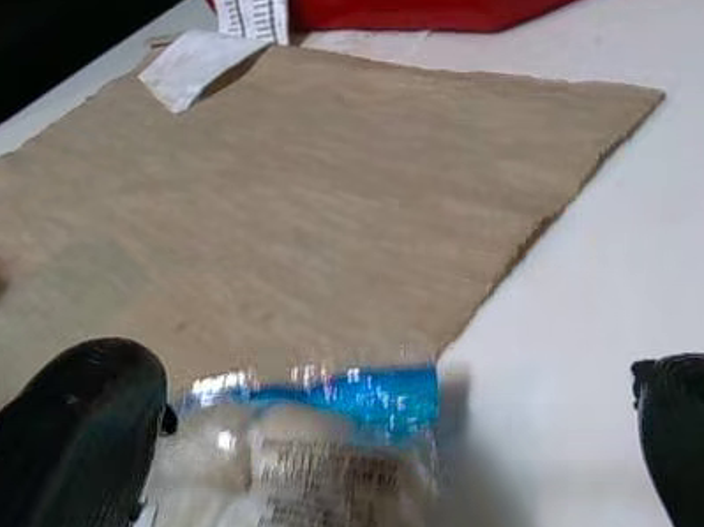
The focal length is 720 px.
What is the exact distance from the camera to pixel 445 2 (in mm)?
321

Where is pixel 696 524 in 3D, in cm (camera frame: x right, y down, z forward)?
(4.1, 3.1, 8.4)

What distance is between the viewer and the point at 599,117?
0.252 m

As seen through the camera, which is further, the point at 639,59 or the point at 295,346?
the point at 639,59

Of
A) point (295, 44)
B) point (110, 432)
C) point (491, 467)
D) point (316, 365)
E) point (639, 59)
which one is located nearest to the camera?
point (110, 432)

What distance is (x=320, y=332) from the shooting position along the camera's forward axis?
0.209 m

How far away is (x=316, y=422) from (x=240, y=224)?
0.135m

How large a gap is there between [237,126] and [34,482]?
11.55 inches

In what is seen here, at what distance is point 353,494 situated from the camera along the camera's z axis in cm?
13.4

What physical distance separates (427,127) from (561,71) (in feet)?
0.190

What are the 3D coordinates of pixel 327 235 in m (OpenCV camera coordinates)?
(-0.009, -0.010, 0.247)

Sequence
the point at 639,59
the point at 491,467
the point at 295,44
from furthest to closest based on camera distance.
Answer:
the point at 295,44
the point at 639,59
the point at 491,467

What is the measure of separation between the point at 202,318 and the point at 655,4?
22.8 cm

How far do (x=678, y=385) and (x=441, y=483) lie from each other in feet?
0.263

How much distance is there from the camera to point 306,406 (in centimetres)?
15.6

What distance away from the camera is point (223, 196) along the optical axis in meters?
0.293

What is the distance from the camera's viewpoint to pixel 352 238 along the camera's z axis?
9.47 inches

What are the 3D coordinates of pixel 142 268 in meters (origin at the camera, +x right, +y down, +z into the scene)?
(-0.079, 0.002, 0.268)

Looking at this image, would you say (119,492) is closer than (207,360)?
Yes

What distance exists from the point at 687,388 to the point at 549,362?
9.0cm

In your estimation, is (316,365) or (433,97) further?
(433,97)

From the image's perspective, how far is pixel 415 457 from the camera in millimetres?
148

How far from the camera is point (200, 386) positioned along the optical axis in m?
0.181
